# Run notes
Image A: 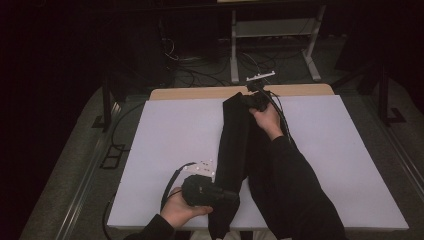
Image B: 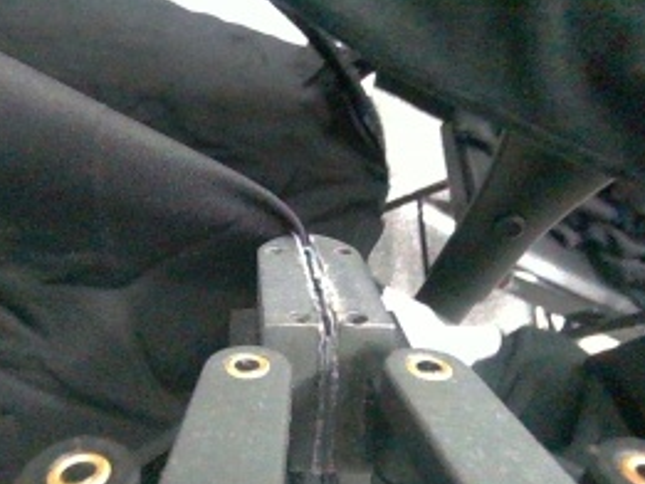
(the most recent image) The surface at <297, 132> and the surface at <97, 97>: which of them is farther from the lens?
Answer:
The surface at <297, 132>
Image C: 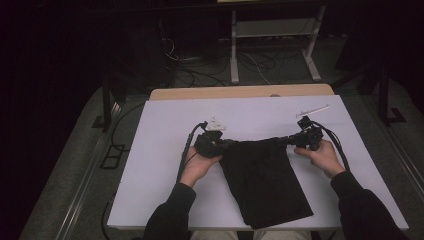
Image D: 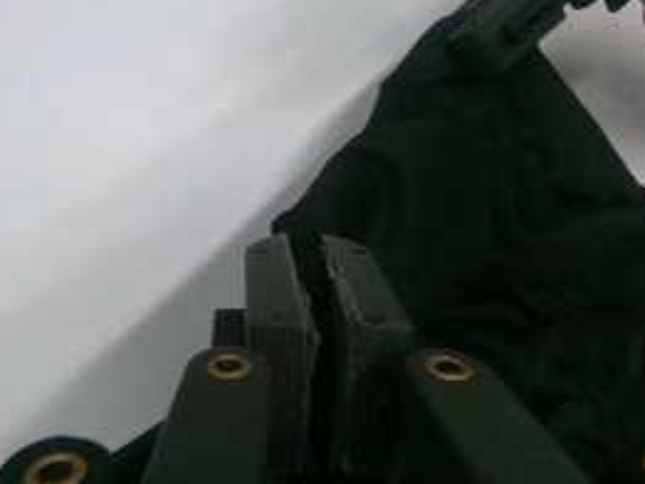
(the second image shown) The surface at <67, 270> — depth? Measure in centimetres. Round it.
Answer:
19 cm
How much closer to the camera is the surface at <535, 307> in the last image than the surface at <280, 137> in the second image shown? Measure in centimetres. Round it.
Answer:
10 cm
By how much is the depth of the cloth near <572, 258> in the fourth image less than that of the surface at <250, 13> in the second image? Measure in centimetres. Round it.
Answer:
15 cm
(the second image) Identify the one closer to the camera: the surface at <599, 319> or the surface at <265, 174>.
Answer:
The surface at <265, 174>
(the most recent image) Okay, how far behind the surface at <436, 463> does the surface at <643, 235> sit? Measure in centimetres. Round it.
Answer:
14 cm
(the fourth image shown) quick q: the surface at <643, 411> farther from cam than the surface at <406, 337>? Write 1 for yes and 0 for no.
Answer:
1
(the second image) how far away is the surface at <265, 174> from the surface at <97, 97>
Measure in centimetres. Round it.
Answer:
9 cm
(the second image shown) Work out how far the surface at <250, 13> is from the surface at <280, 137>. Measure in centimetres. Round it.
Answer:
11 cm
